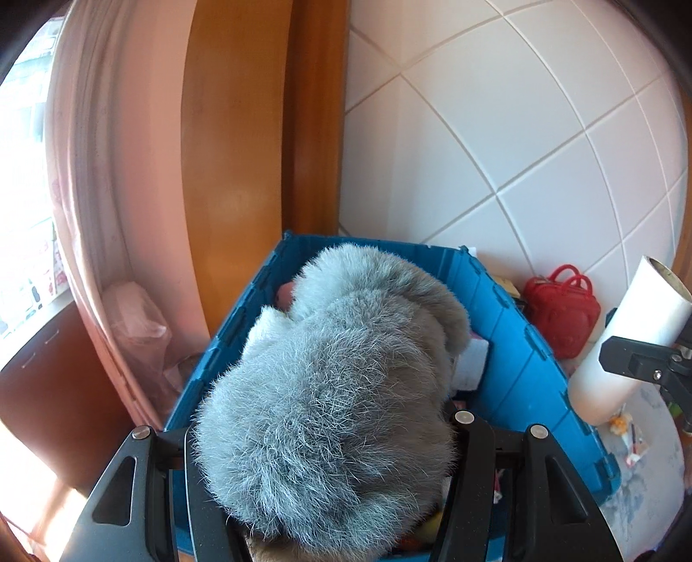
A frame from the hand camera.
[request] I want to know how far the blue storage crate @ <510, 359> is from the camera. Spell it out.
[reply] thirty-three centimetres
[request] In the actual world, the surface at <539, 279> is how far from the blue storage crate @ <510, 359>? Spell it out.
[reply] forty-seven centimetres
[request] i need the depth for the surface at <329, 111>
Spell it out.
[reply] fifty centimetres
[request] If I drew a straight line from the grey fluffy plush toy @ <333, 389> to the surface at <251, 486>, how long would it be? Spell it out.
[reply] three centimetres
[request] Find how much deeper the surface at <143, 368> is than the surface at <313, 170> in this image. Spell it out.
[reply] thirty-one centimetres
[request] Distance to the surface at <490, 300> exceeds distance to the grey fluffy plush toy @ <333, 389> by how much? Spell it out.
[reply] thirty-five centimetres
[request] From this vantage point, how far off is the surface at <342, 95>? Spell it out.
[reply] forty-nine centimetres
